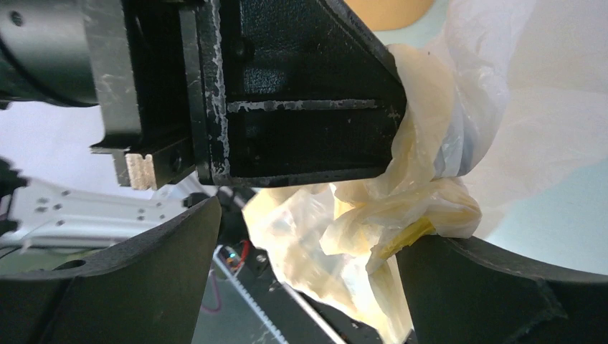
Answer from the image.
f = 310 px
Depth-wise, the bag located at (430, 143) or the point at (13, 173): which comes first?
bag located at (430, 143)
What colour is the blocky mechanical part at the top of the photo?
Black
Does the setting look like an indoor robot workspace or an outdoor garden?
An indoor robot workspace
Can you see whether the point at (267, 330) or the point at (409, 227) is farther from the camera?
point at (267, 330)
Say the depth of the point at (237, 185). I need it in cm.
9.1
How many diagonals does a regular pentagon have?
A regular pentagon has five diagonals.
please estimate depth for the point at (591, 260)
I need it in cm.
31.6
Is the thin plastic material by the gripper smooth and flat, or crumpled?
Crumpled
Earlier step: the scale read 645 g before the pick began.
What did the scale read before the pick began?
645 g
